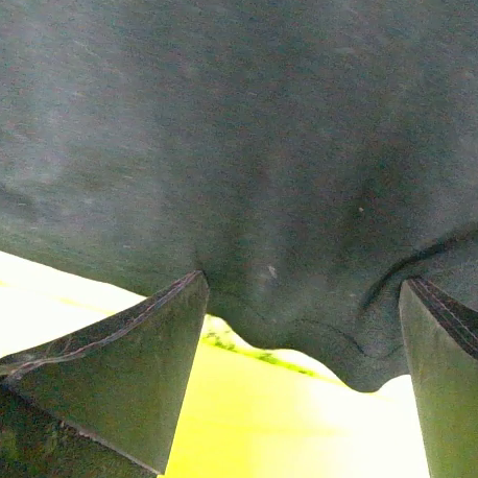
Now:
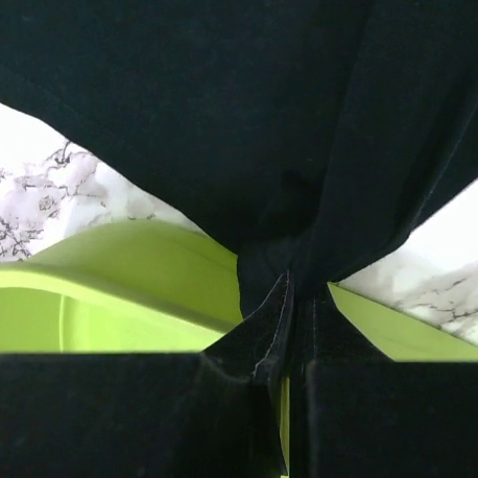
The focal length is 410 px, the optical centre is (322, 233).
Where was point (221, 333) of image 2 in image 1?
moved
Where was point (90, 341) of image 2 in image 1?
out of view
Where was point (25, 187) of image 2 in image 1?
out of view
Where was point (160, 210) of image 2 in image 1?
out of view
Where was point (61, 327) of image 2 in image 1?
out of view
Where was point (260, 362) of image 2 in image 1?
on the gripper
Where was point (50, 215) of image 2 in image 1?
out of view
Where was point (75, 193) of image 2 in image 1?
out of view
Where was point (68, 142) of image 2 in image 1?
out of view
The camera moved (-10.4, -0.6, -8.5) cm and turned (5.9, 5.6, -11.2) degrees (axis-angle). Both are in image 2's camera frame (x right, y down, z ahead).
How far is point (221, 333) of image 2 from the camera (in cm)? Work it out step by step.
In image 1: it moved, so can't triangulate
Depth ≈ 15.0 cm
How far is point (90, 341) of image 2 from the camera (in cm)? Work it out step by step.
In image 1: out of view, so can't triangulate
Depth ≈ 26.2 cm
